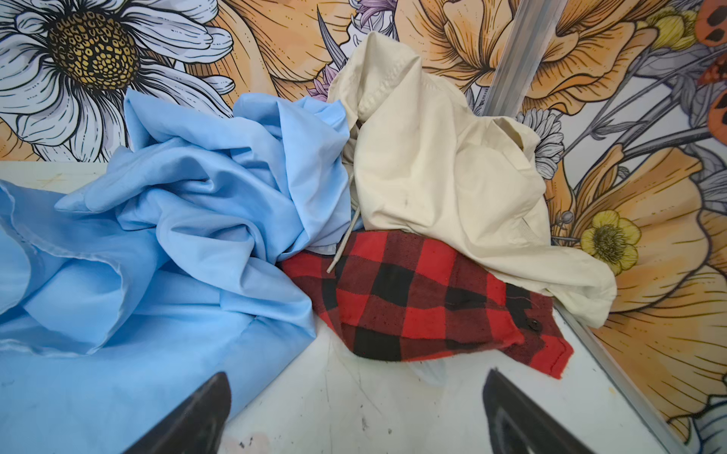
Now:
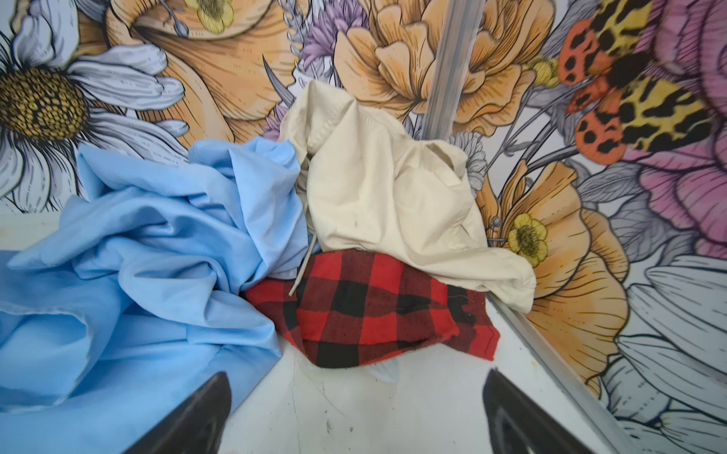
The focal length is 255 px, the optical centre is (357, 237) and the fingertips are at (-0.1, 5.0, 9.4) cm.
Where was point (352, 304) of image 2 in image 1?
[395, 291]
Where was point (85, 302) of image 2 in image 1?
[122, 253]
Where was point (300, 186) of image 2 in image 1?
[346, 156]
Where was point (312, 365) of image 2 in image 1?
[349, 352]
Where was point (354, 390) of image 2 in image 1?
[394, 387]
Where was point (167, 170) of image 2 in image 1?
[212, 120]
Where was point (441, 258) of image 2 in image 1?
[501, 251]
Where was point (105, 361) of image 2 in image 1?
[139, 315]
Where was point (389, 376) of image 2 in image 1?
[434, 378]
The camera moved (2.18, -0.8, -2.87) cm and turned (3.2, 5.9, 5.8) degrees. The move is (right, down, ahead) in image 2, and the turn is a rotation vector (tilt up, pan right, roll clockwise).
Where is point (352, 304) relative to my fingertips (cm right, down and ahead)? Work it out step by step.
Same point in image 1: (395, 291)
Lens distortion: small
Corrected for the turn = (395, 291) rotated by (-3.2, -5.9, -5.8) degrees = (375, 303)
Shift in x = 375 - 352 = 23 px
Pixels from centre = 375 - 357 = 18 px
Depth = (focal length × move right - pixels from centre × move ahead) / shift = (255 × 2.18 - 18 × (-2.87)) / 23 = (555.9 - (-51.66)) / 23 = 607.56 / 23 = 26.4 cm
Right of the camera ≈ -0.4 cm
Down from the camera ≈ 6.5 cm
From the fingertips = (right, down, depth) - fingertips = (-0.4, 6.5, 26.4) - (-0.1, 5.0, 9.4) = (-0.3, 1.5, 17.0) cm
Between the fingers? no
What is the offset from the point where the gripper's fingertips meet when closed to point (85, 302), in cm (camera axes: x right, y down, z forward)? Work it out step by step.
Same point in image 1: (122, 253)
Lens distortion: small
Corrected for the turn = (122, 253) rotated by (-3.2, -5.9, -5.8) degrees = (70, 298)
Shift in x = 70 - 85 = -15 px
Pixels from centre = 70 - 357 = -287 px
Depth = (focal length × move right - pixels from centre × move ahead) / shift = (255 × 2.18 - (-287) × (-2.87)) / (-15) = (555.9 - 823.69) / (-15) = -267.79 / (-15) = 17.9 cm
Right of the camera ≈ -19.1 cm
Down from the camera ≈ 4.2 cm
From the fingertips = (right, down, depth) - fingertips = (-19.1, 4.2, 17.9) - (-0.1, 5.0, 9.4) = (-19.0, -0.8, 8.5) cm
Between the fingers? no
